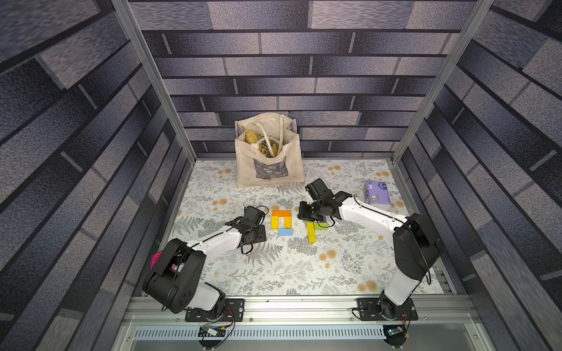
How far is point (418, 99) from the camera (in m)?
1.00
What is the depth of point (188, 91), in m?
0.95
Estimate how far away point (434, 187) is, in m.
0.96
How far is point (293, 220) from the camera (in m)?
0.99
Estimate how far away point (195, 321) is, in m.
0.73
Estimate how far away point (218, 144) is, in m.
1.20
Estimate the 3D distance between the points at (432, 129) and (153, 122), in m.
1.24
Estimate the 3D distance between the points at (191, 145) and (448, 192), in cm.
126.5
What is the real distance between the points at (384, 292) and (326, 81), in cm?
84.1
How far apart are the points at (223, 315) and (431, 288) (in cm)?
77.2
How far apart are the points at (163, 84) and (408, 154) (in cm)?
125.9
